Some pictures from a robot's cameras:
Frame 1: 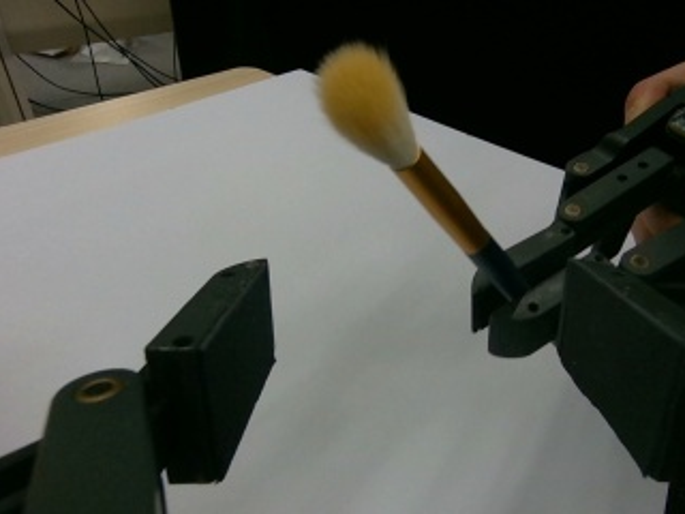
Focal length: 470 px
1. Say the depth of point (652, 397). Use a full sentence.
From the viewpoint of this photo, point (652, 397) is 0.07 m away.
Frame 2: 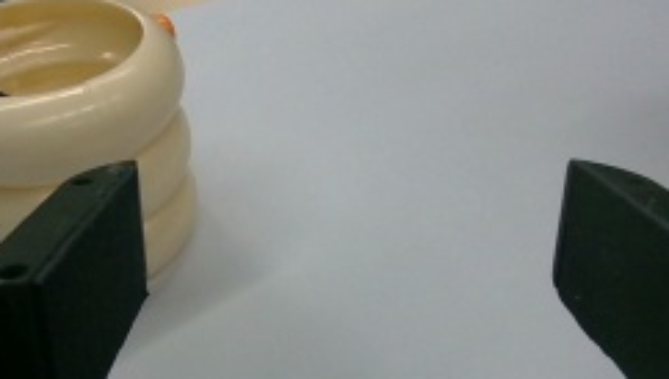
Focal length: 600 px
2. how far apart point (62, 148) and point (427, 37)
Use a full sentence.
Point (62, 148) and point (427, 37) sit about 0.32 m from each other.
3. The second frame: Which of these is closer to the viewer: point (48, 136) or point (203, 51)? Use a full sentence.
Checking point (48, 136) against point (203, 51), the one with less depth is point (48, 136).
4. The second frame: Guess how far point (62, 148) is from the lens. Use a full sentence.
The distance between the camera and point (62, 148) comes out to 0.19 m.
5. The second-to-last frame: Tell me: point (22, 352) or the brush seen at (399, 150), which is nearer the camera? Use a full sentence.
Looking at point (22, 352) and the brush seen at (399, 150), the camera sits closer to the brush seen at (399, 150).
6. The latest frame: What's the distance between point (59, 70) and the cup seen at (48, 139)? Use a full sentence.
Going straight from point (59, 70) to the cup seen at (48, 139) covers 0.10 m.
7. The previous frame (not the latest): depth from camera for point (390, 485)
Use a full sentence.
The depth of point (390, 485) is 0.21 m.
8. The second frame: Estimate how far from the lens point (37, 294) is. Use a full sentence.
Along the camera's viewing axis, point (37, 294) is 0.07 m out.
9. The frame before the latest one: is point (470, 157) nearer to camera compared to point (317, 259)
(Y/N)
N
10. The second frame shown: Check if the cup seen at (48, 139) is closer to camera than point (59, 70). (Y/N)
Y
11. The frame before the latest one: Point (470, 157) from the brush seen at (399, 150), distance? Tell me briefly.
Straight-line distance, point (470, 157) to the brush seen at (399, 150): 0.43 m.
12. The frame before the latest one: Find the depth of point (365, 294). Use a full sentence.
Looking through the camera, point (365, 294) is about 0.31 m away.
